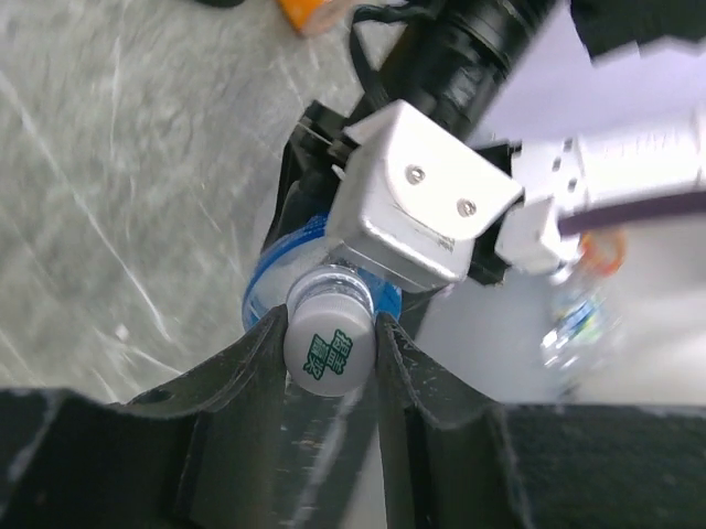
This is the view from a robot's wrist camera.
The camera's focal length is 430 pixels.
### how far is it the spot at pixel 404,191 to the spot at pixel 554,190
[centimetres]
28.7 centimetres

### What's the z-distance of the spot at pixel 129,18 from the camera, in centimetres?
32.3 centimetres

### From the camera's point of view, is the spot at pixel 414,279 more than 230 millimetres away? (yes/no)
no

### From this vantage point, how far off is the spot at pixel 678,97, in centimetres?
56.1 centimetres

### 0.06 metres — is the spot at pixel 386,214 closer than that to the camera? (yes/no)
no

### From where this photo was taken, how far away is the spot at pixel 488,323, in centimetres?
59.6 centimetres

